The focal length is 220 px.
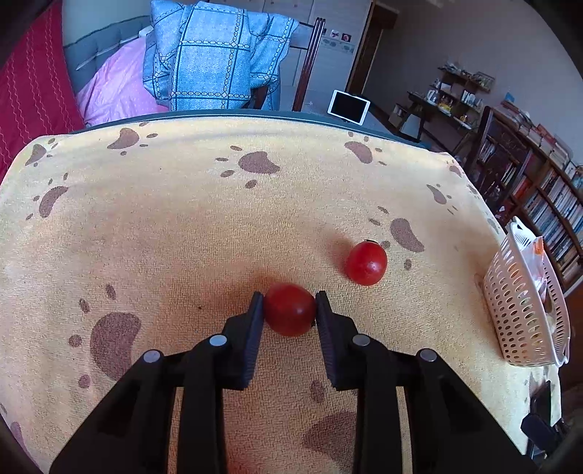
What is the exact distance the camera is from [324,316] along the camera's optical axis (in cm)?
9.8

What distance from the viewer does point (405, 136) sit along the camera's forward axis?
2.715 metres

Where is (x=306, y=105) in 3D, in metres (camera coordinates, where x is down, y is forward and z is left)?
(-1.005, 1.454, -0.130)

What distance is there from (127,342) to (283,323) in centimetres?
9.2

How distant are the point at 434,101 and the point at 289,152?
2.744 meters

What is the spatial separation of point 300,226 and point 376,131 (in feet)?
1.044

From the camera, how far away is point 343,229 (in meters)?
0.182

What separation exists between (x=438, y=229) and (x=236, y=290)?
0.746 ft

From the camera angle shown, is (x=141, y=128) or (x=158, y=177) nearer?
(x=158, y=177)

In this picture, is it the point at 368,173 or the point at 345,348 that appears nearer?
the point at 345,348

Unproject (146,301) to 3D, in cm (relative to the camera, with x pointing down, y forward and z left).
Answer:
(3.7, 11.2, 8.6)

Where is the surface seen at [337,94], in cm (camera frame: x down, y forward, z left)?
(-88.5, 112.8, -29.1)

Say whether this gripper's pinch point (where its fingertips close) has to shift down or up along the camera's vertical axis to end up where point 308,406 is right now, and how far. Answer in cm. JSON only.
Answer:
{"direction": "down", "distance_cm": 5.4}

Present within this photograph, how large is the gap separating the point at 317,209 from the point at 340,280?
6.8 centimetres

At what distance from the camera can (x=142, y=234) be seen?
137 millimetres

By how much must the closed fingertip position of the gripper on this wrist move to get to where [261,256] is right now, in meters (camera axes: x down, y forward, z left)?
(-0.024, 0.019, 0.018)

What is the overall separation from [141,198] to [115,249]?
5.1 cm

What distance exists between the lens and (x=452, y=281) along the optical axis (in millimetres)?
174

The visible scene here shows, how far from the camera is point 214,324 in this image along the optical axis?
0.115 m

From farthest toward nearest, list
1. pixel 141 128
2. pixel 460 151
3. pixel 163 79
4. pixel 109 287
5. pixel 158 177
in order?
pixel 460 151 > pixel 163 79 > pixel 141 128 > pixel 158 177 > pixel 109 287

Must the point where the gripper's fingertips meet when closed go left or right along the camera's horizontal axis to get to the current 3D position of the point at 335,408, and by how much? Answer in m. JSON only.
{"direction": "right", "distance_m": 0.026}

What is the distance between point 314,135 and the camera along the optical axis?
26.7 cm

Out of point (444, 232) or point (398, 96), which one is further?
point (398, 96)

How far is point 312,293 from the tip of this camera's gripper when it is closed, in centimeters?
1.8

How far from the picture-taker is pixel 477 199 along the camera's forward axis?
11.46 inches

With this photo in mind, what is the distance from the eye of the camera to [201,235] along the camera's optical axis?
149mm

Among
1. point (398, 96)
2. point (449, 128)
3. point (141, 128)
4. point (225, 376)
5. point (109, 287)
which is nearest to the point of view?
point (225, 376)
